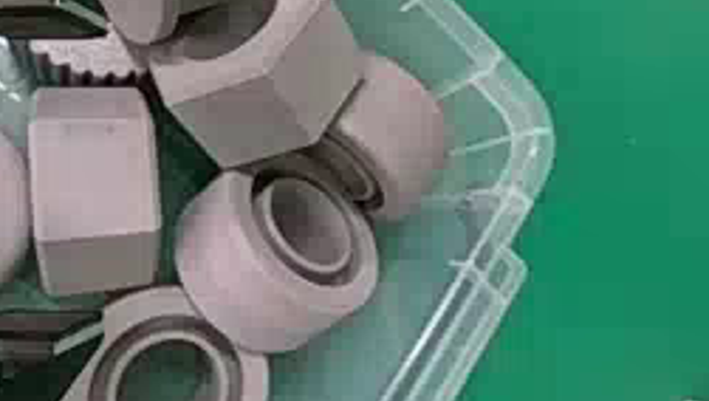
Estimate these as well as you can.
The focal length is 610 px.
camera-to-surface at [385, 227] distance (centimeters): 36.6
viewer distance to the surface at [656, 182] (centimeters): 51.9
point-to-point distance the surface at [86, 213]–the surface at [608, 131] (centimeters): 41.4
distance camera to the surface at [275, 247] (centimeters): 29.0
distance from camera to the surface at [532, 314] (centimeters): 45.7
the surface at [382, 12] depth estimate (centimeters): 29.6
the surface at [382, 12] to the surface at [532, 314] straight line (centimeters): 26.8
